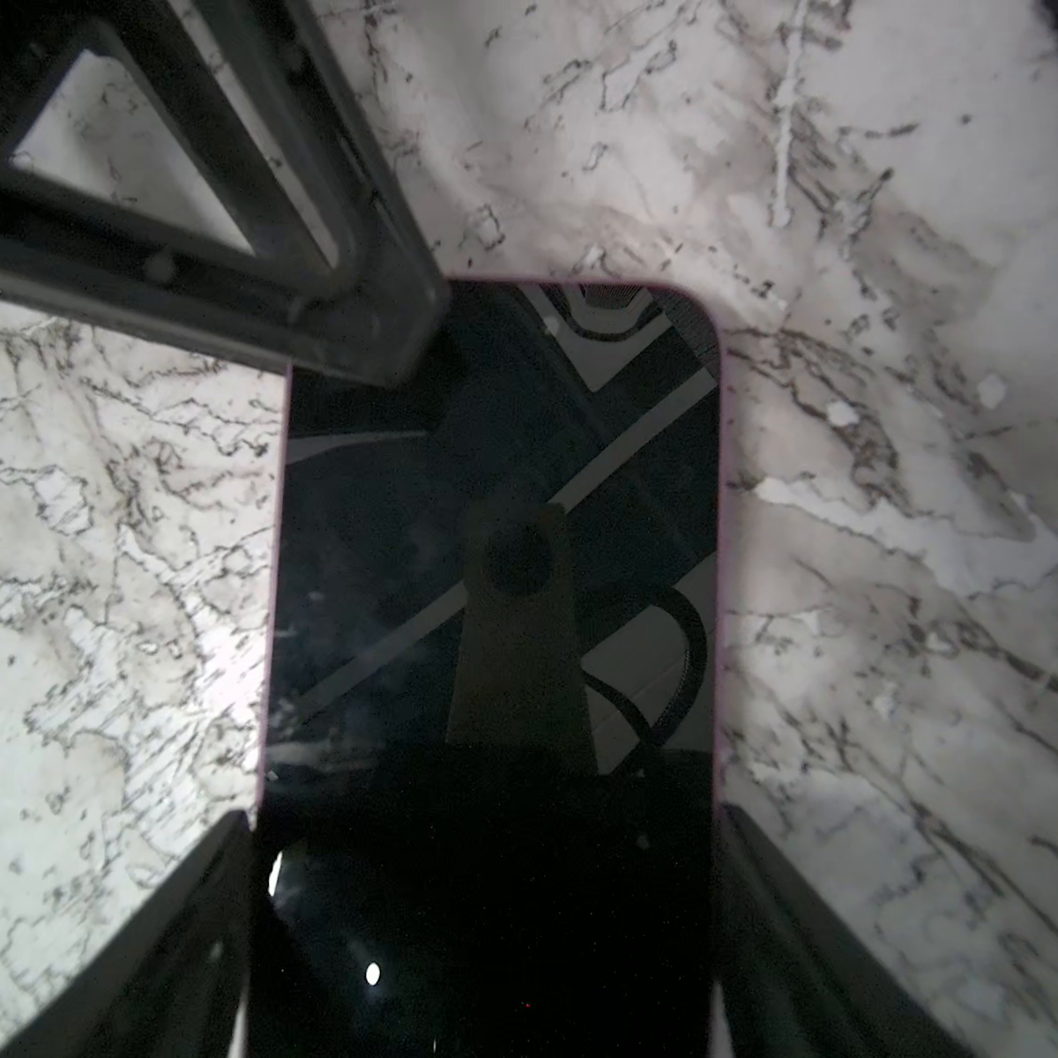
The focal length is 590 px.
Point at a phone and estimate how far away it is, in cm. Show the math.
Position in the image: (489, 802)
Edges: (269, 667), (711, 672)
Size in the image = √((711 - 269)² + (672 - 667)²) = 442 px
Real size ≈ 7.5 cm
Depth = focal length · real size / size in the image = 590 · 7.5 / 442 = 10.0 cm
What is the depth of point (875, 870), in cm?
9.3
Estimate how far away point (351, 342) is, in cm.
8.4
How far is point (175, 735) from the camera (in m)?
0.115
